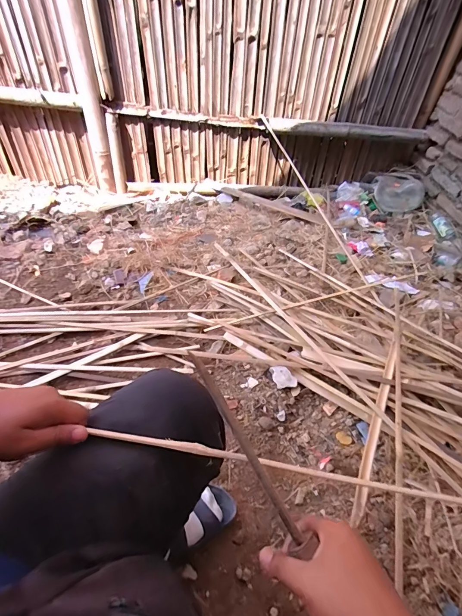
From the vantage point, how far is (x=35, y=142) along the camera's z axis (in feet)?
4.87

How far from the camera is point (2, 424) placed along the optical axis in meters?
0.34

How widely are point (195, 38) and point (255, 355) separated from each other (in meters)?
1.22

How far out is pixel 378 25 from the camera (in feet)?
4.30

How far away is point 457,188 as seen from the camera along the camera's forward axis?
1.45m

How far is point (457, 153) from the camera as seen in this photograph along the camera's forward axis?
1470 mm

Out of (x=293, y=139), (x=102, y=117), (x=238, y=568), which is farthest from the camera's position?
(x=293, y=139)

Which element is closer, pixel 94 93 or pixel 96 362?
pixel 96 362

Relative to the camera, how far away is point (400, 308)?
3.745 feet

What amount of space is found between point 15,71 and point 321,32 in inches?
46.96

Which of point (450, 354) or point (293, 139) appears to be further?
point (293, 139)

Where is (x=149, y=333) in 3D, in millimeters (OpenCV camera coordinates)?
(-252, 80, 1045)

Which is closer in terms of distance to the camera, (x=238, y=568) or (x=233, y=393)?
(x=238, y=568)

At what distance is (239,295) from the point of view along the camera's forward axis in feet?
3.81

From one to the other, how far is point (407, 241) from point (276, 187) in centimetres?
65.7

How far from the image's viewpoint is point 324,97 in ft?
4.76

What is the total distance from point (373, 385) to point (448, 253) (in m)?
0.83

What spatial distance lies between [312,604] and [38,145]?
5.900 feet

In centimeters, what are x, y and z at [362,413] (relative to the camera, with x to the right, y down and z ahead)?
(34.1, 27.4, 87.3)

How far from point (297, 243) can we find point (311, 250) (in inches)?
2.98

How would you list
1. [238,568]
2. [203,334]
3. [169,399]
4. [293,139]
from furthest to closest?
[293,139] > [203,334] > [238,568] > [169,399]

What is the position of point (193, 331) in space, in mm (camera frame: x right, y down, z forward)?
(-117, 72, 1053)

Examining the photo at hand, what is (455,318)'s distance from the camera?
107.9 centimetres
